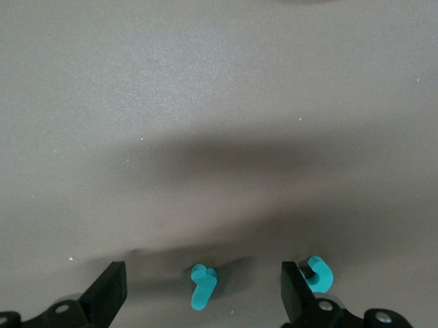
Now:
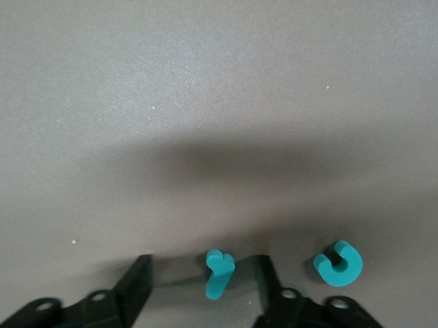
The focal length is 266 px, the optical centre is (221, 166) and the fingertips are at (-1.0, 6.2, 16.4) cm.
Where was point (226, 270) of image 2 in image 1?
[209, 283]
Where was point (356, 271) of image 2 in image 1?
[328, 284]
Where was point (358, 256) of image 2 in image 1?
[329, 271]
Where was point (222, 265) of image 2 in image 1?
[205, 279]
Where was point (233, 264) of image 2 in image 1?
[215, 278]
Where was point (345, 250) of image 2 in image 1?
[318, 265]
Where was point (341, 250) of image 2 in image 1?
[314, 265]
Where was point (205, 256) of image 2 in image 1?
[190, 270]
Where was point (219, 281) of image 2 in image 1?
[203, 293]
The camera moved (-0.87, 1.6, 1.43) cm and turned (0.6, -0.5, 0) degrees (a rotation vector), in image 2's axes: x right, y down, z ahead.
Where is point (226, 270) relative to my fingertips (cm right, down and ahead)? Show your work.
Same point in image 1: (209, 283)
Lens distortion: small, but the parallax is too slight for a reliable depth
Estimated depth ≈ 14.6 cm
Right of the camera = (x − centre x) × depth / focal length = (226 − 221) × 14.6 / 266 = 0.3 cm
Down from the camera = (y − centre y) × depth / focal length = (270 − 166) × 14.6 / 266 = 5.7 cm
From the fingertips = (right, down, depth) − fingertips = (0.3, 5.7, 14.6) − (-1.0, 6.2, 16.4) = (1.3, -0.5, -1.8) cm
Between the fingers? yes
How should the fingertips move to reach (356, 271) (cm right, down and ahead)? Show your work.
Same point in image 1: (328, 284)
Lens distortion: small
Corrected for the turn = (328, 284) rotated by (-0.6, 0.5, 0) degrees = (331, 288)
Parallax in x = 331 − 356 = -25 px
Pixels from centre = 331 − 221 = 110 px
Depth = (focal length × move right − pixels from centre × move ahead) / parallax = (266 × (-0.87) − 110 × 1.43) / (-25) = (-231.42 − 157.3) / (-25) = -388.72 / (-25) = 15.5 cm
Right of the camera ≈ 8.0 cm
Down from the camera ≈ 6.2 cm
From the fingertips = (right, down, depth) − fingertips = (8.0, 6.2, 15.5) − (-1.0, 6.2, 16.4) = (9.0, 0.0, -0.9) cm
Between the fingers? no
